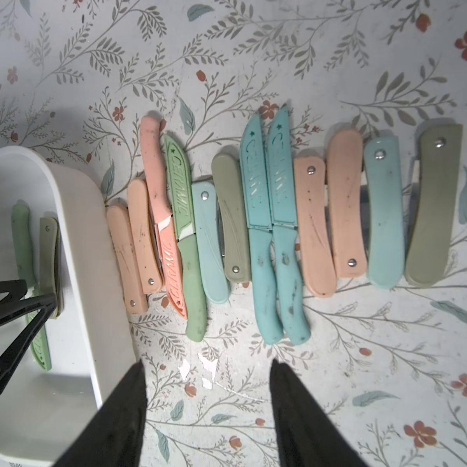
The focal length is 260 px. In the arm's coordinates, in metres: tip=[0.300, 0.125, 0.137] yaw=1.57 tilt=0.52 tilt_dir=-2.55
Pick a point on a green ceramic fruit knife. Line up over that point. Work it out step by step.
Green ceramic fruit knife: at (178, 169)
Where the gripper would land: (259, 291)
Error right in the image ≈ -0.072 m
Error up in the image ≈ 0.093 m
Image right, in the arm's axes = (cos(yaw), sin(yaw)) = (cos(1.57), sin(1.57)) = (0.001, 1.000)
Image up, in the arm's axes = (-sin(yaw), cos(yaw)) = (-1.000, 0.001)
Move = error right * image right + error up * image up = -0.072 * (0.001, 1.000) + 0.093 * (-1.000, 0.001) = (-0.093, -0.072) m
Target = tip + move = (0.300, 0.125) + (-0.093, -0.072) = (0.207, 0.053) m
Length of the move = sqrt((-0.093)^2 + (-0.072)^2) = 0.118 m
Already lined up (within 0.02 m)? 0.118 >= 0.02, so no
